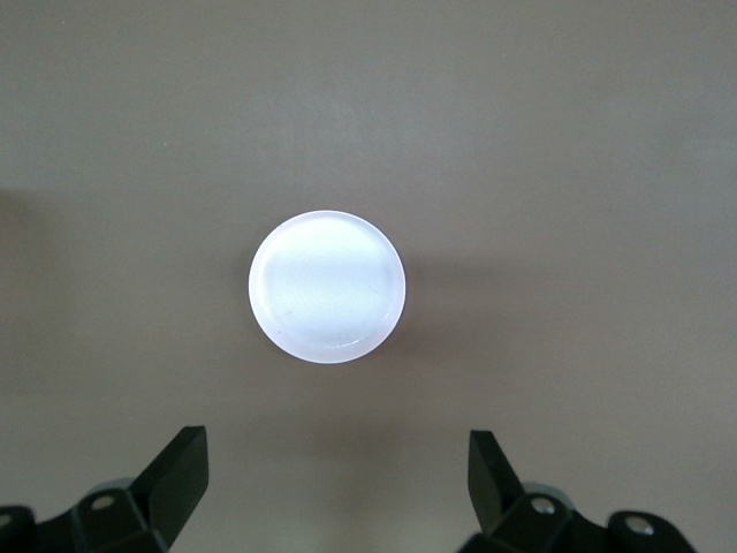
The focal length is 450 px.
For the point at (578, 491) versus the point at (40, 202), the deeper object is the point at (578, 491).
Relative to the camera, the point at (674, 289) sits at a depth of 55.7 centimeters.
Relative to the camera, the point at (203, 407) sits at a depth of 57.5 centimeters.
